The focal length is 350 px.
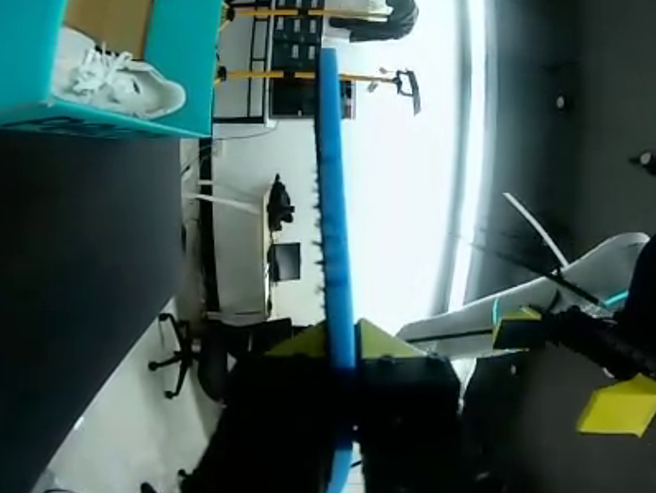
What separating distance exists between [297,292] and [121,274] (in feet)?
8.998

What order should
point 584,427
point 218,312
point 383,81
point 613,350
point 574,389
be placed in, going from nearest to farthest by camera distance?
point 584,427
point 613,350
point 383,81
point 574,389
point 218,312

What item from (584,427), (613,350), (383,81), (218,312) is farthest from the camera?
(218,312)

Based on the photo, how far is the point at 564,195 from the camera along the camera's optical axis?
2716 mm

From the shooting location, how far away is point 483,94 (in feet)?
8.373

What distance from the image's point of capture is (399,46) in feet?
8.922

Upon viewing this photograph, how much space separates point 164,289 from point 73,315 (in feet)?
1.136

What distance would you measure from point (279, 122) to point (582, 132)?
9.028ft

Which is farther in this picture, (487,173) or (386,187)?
(386,187)

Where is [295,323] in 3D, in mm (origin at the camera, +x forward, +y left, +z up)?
(3345, 315, -763)

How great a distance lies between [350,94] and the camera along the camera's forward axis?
2664mm

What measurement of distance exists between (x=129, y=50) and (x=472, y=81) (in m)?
2.967

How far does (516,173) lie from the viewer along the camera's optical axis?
2.976 meters

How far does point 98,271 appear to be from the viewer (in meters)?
0.458

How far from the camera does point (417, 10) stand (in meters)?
2.011

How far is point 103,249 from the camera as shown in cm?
47.1

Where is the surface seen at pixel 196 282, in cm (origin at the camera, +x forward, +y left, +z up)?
(306.6, 121.3, -36.1)

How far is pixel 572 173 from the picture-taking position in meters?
2.564

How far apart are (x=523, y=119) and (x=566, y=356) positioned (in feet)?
7.661

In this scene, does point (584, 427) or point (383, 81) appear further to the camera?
point (383, 81)

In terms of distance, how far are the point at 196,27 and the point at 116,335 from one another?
0.553 m

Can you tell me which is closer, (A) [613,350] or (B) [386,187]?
(A) [613,350]

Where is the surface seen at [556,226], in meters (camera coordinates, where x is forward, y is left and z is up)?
(2.871, -2.224, 0.124)
